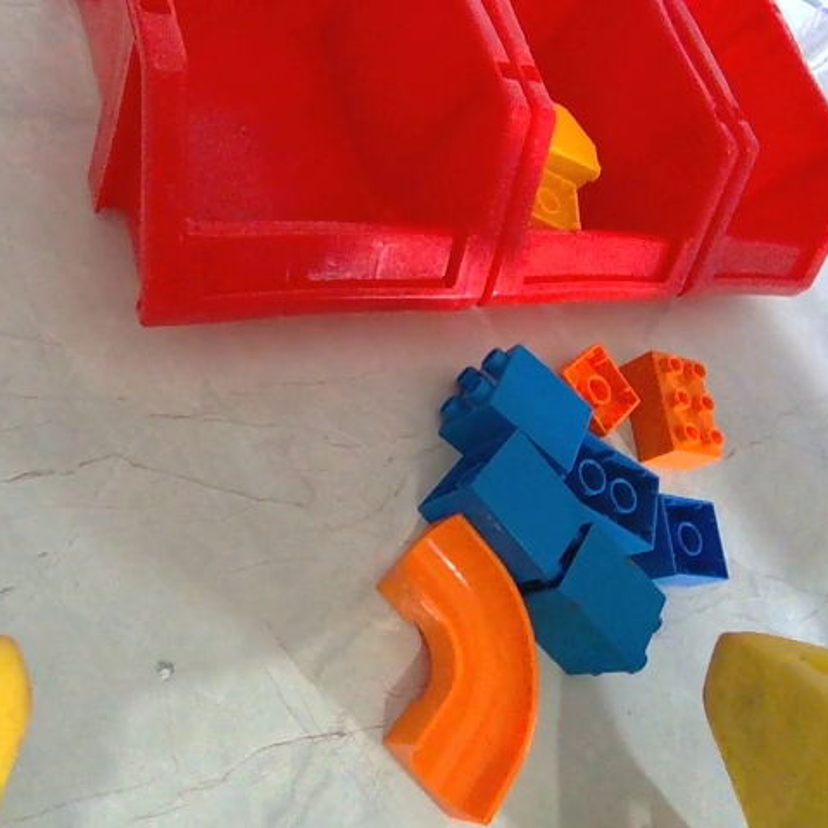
If this photo were flipped top to bottom, would the small orange brick located at (594, 375) appear to the right or left of the orange curved lego located at (463, 733)?
Answer:
Right
Could a small rightward step, from the camera's view, help line the gripper up with the small orange brick located at (594, 375)?
Answer:
Yes
A curtain is lowered over the photo from its top edge. Which of the orange curved lego located at (463, 733) or the small orange brick located at (594, 375) gets covered first?
Answer:
The small orange brick
